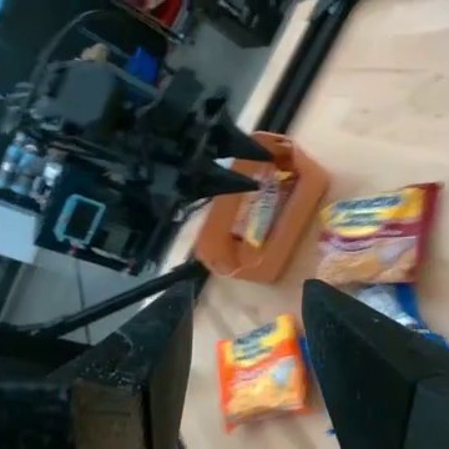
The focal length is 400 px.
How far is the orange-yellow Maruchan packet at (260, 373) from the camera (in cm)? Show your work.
Real size ≈ 10.1 cm
Endpoints: (251, 332), (269, 414)
Size in pixels = √((269 - 251)² + (414 - 332)²) = 84 px
Depth = focal length × real size / size in pixels = 400 × 10.1 / 84 = 48.1 cm
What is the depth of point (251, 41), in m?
2.866
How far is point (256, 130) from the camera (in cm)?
71.5
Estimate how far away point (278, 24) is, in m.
2.744
